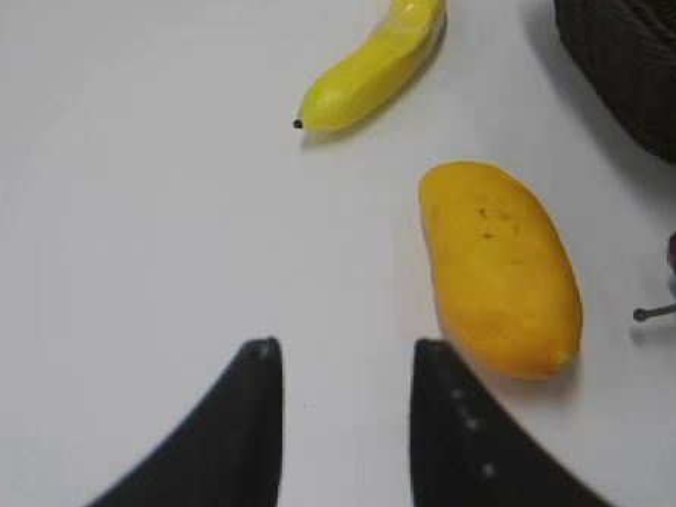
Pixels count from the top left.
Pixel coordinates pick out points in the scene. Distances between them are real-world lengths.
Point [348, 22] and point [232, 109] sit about 10.7 cm from each other.
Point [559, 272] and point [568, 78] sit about 17.9 cm from each other.
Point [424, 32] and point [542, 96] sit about 8.1 cm from each other.
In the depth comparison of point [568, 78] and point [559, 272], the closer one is point [559, 272].
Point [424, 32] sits 44.8 cm from the camera.
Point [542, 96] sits 45.3 cm from the camera.
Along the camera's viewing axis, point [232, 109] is 45.1 cm out.
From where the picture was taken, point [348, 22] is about 49.4 cm away.
